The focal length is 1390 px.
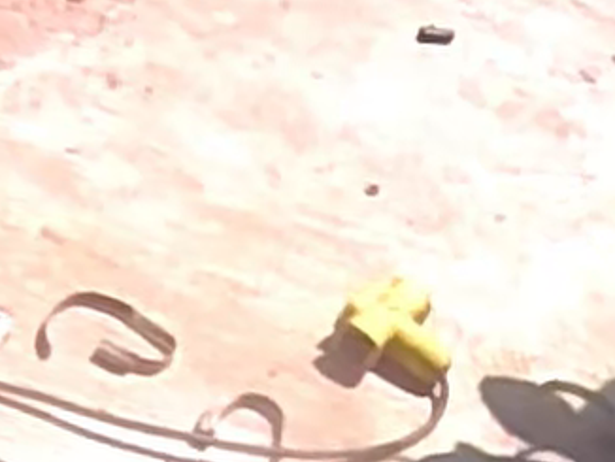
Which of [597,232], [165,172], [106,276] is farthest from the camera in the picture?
[597,232]

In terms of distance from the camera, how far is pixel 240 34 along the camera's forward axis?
1.47m

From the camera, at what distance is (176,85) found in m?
1.37

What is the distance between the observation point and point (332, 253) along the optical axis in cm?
120.6

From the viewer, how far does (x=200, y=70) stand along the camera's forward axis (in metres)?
1.40

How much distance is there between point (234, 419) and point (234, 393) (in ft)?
0.10

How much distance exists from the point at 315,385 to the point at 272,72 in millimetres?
473

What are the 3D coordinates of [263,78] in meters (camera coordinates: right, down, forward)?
(-0.046, -0.157, 1.423)

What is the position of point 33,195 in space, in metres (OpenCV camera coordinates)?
(-0.232, -0.030, 1.164)

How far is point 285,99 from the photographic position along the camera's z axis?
1394mm

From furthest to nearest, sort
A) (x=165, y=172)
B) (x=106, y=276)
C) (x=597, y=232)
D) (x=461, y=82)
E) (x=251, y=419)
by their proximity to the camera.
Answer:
(x=461, y=82) → (x=597, y=232) → (x=165, y=172) → (x=106, y=276) → (x=251, y=419)

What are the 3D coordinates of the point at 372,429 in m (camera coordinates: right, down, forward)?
(0.048, 0.146, 1.032)

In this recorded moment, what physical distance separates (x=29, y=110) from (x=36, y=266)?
0.21 metres

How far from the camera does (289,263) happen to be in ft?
3.86

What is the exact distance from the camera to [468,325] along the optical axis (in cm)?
118.4

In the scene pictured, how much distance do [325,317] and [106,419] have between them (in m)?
0.23

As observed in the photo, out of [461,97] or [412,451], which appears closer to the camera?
[412,451]

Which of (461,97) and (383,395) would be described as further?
(461,97)

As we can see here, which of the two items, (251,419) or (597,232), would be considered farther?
(597,232)

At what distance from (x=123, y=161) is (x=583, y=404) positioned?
44.7 cm

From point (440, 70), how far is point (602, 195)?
233mm

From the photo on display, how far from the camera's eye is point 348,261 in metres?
1.20

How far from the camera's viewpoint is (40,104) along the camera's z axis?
1.25 meters
